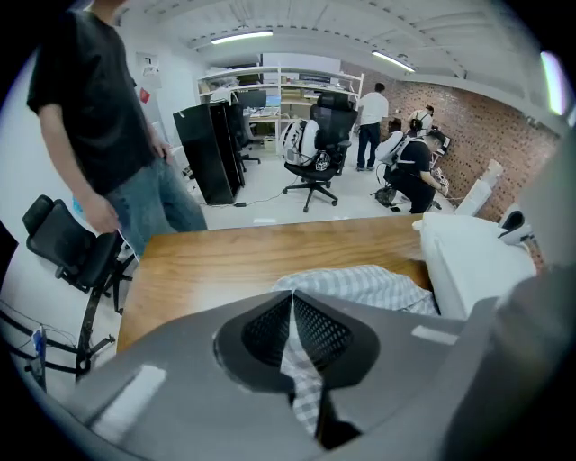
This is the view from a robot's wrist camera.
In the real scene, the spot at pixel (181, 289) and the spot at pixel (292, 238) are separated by 9.8 inches, point to point.
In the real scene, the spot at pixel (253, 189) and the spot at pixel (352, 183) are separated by 55.6 inches, point to point.
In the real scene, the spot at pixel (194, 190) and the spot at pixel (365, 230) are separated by 82.0 inches, point to point.
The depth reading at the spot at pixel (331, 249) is 11.2 inches.
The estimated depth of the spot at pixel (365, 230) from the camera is 12.9 inches.
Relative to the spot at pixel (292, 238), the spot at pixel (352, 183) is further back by 62.1 inches.
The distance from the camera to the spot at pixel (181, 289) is 7.9 inches.
